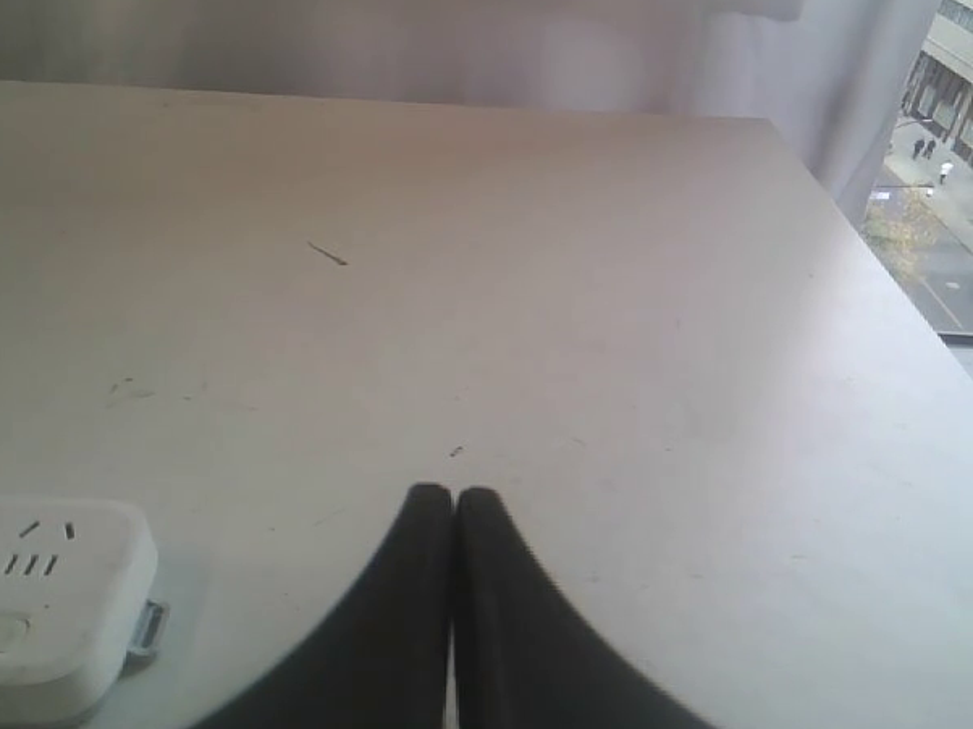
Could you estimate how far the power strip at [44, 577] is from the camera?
24.4 cm
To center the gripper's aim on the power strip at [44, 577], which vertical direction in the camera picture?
Down
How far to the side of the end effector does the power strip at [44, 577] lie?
12.2 cm left
